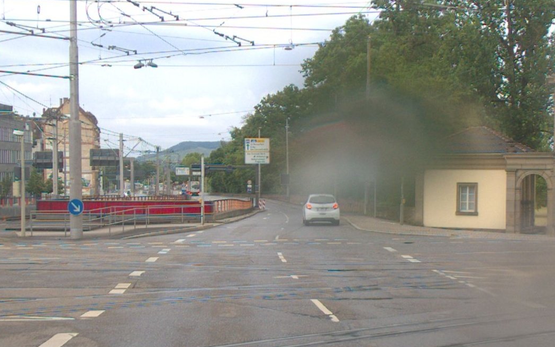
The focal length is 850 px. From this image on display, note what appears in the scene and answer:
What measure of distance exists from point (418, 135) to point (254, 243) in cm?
2861

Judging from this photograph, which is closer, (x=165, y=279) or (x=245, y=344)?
(x=245, y=344)

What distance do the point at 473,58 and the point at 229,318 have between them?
179 feet

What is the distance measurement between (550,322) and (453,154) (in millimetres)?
38247

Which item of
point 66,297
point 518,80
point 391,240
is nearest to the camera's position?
point 66,297

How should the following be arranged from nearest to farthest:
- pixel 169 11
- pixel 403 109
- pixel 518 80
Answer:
pixel 169 11
pixel 403 109
pixel 518 80

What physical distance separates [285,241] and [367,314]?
16.0 metres

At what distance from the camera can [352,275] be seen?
17964mm

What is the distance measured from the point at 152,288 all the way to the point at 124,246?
11.5 m

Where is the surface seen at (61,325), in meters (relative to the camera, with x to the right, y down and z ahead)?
(-2.75, 1.84, 10.81)

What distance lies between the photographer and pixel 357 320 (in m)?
11.3

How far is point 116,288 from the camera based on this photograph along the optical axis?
15.4 m

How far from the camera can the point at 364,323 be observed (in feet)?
36.0

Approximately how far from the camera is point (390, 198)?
201 feet

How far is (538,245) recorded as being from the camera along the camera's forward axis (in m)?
26.5

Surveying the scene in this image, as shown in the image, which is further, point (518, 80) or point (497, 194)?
point (518, 80)

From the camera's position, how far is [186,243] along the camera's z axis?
90.5 feet

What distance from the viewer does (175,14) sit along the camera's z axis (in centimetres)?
1981

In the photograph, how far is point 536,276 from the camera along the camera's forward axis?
58.8 ft

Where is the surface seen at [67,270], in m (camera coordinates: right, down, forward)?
(-4.64, 2.05, 18.87)

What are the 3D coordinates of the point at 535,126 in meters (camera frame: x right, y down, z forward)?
(19.30, -3.38, 63.82)

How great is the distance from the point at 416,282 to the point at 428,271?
237 centimetres

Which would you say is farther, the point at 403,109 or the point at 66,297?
the point at 403,109
